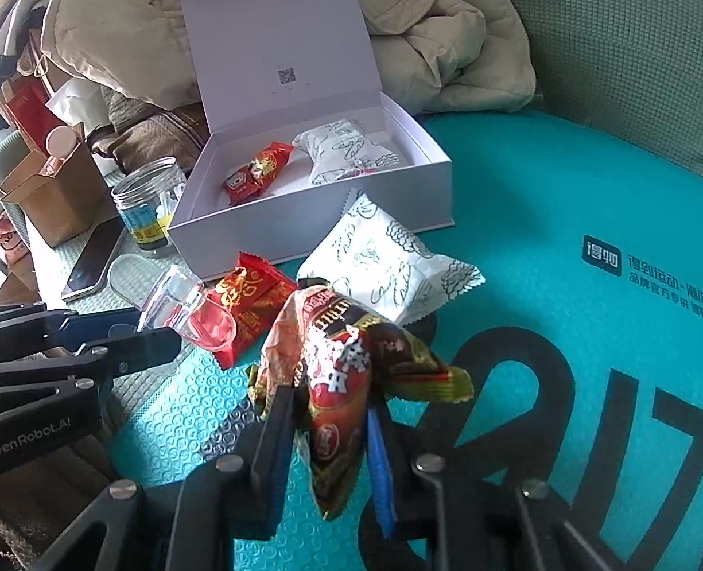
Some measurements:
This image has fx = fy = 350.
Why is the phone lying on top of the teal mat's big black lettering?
The phone isn't on the lettering; it's lying on the left, near the glass jar.
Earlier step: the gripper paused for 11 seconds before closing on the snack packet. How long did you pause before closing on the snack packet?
I paused for 11 seconds before closing on it.
Can you tell how far the surface at <507, 59> is from the camera? Write numbers in words.
Forty centimetres.
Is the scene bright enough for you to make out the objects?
Yes, it's well lit.
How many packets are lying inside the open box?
There are two packets inside the open box.
